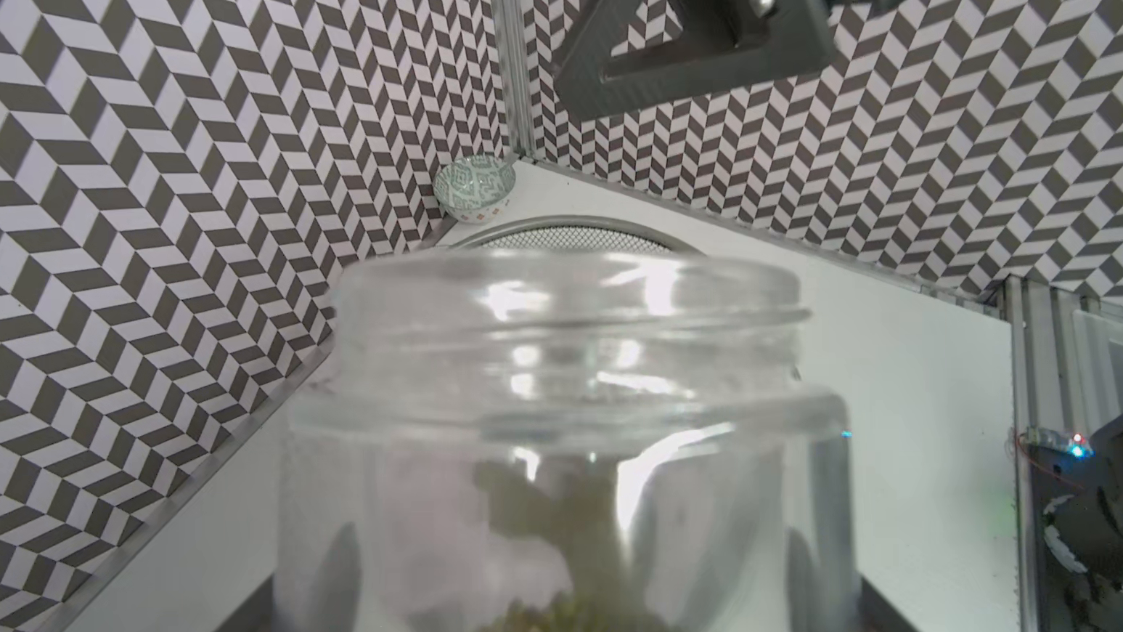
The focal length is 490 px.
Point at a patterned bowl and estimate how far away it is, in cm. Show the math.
Pixel: (475, 184)
Edges: (440, 170), (506, 203)
Apparent span = √((506 − 440)² + (203 − 170)²) = 74 px
Actual span ≈ 9.6 cm
Depth = focal length × actual span / apparent span = 490 × 9.6 / 74 = 63.6 cm
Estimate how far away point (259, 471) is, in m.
0.477
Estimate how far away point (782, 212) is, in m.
0.675
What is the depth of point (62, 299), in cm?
34.4
